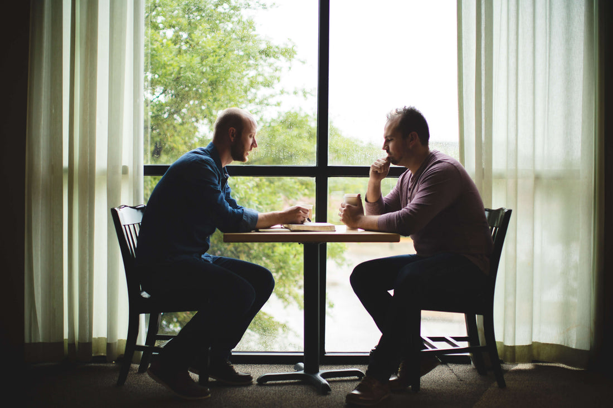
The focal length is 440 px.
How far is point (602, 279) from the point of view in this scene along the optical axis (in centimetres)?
243

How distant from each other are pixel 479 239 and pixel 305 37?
1.54 metres

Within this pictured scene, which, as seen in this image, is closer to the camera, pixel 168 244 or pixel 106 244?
pixel 168 244

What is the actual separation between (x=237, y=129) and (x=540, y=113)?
169cm

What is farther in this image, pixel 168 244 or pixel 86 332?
pixel 86 332

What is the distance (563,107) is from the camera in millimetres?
2457

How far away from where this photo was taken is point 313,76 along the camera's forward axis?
264 centimetres

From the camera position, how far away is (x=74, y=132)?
7.98 feet

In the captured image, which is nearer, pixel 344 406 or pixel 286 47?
pixel 344 406

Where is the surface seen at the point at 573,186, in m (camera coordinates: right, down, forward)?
(1.50, -0.10, 2.46)

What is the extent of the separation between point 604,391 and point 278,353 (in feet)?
5.53

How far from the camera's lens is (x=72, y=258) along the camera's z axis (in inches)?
95.4

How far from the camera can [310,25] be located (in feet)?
8.66

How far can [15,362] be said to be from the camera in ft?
8.07

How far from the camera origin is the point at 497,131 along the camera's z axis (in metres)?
2.46

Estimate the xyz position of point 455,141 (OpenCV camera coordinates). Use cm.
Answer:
(90, -38, 264)

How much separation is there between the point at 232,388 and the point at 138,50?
1873 mm

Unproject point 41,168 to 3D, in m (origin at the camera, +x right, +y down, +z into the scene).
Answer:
(-1.49, -0.20, 2.46)

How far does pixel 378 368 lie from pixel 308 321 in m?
0.42

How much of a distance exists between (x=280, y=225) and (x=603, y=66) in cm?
199

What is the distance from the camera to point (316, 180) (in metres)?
2.62
